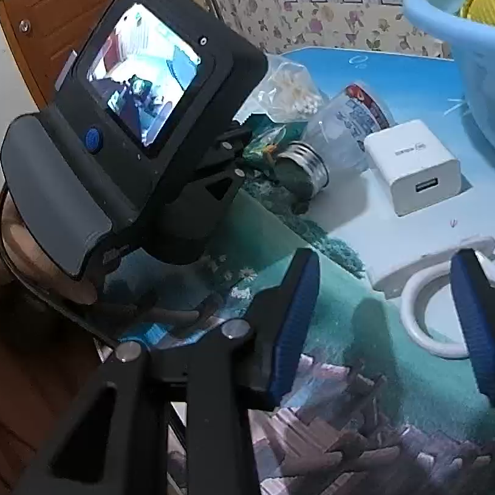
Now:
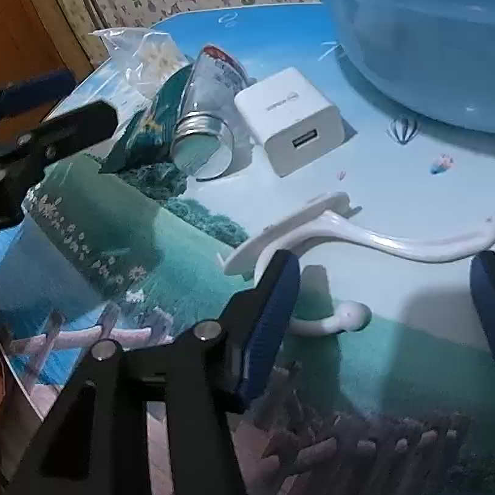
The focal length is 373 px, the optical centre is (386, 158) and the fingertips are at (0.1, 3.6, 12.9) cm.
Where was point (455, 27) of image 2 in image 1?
out of view
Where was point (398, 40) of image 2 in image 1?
out of view
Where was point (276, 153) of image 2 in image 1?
[399, 195]
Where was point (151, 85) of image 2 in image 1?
[282, 110]
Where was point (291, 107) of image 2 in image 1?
[417, 155]
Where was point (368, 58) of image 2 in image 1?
[492, 121]
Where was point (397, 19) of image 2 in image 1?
out of view
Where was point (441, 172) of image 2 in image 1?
out of view
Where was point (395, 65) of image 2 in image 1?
out of view
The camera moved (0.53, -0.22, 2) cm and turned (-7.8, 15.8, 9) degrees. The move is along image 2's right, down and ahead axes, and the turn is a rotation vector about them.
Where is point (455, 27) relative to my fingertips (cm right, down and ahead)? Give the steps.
In image 1: out of view, so can't triangulate
Depth ≈ 11.1 cm
Right of the camera ≈ 2.2 cm
Down from the camera ≈ -4.1 cm
Offset = (right, down, depth) - fingertips = (2.2, -4.1, 11.1) - (0.1, 3.6, 12.9) = (2.1, -7.7, -1.8) cm
Between the fingers? no
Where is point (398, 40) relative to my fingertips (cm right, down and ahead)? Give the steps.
In image 1: out of view, so can't triangulate
Depth ≈ 13.2 cm
Right of the camera = (x - centre x) * depth / focal length = (398 - 386) * 13.2 / 373 = 0.4 cm
Down from the camera = (y - centre y) * depth / focal length = (40 - 158) * 13.2 / 373 = -4.2 cm
Offset = (right, down, depth) - fingertips = (0.4, -4.2, 13.2) - (0.1, 3.6, 12.9) = (0.3, -7.8, 0.3) cm
Between the fingers? no
